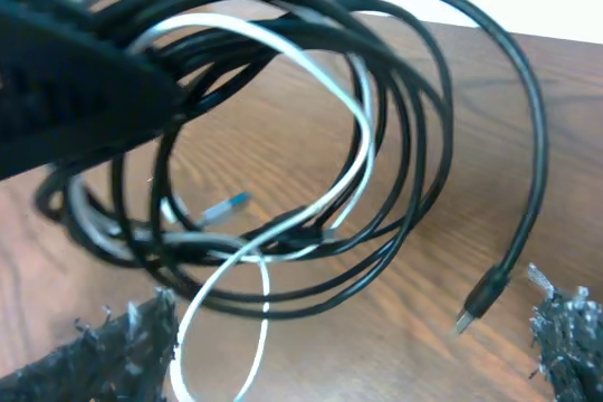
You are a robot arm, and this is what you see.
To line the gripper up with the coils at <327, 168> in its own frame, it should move 2.2 cm to the left and 6.4 cm down.
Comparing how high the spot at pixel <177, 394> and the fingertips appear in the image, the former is lower.
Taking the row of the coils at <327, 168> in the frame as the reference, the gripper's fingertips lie below it.
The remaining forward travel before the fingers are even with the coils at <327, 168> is 30.7 cm.
